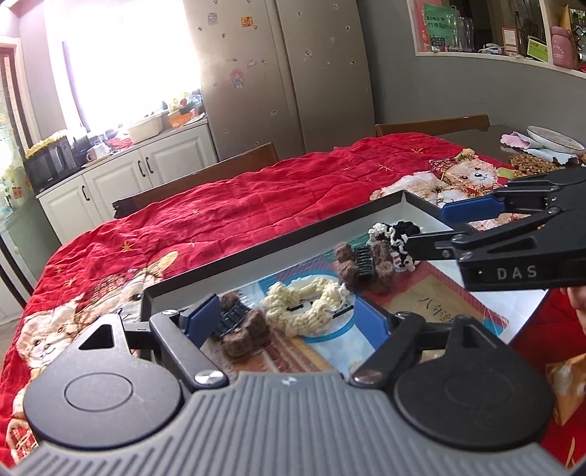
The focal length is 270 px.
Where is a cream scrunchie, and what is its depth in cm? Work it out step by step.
Pixel: (281, 296)
Edge pixels: (266, 311), (343, 303)
Size in pixels = sqrt((343 - 266)**2 + (311 - 303)**2) = 77 px
Physical size ~ 6.3 cm
Distance = focal length * physical size / size in pixels = 270 * 6.3 / 77 = 22.1 cm
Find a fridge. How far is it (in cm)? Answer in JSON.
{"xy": [285, 78], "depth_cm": 120.9}
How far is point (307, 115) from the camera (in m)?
1.33
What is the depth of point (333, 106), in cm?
134.4
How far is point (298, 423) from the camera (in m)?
0.04
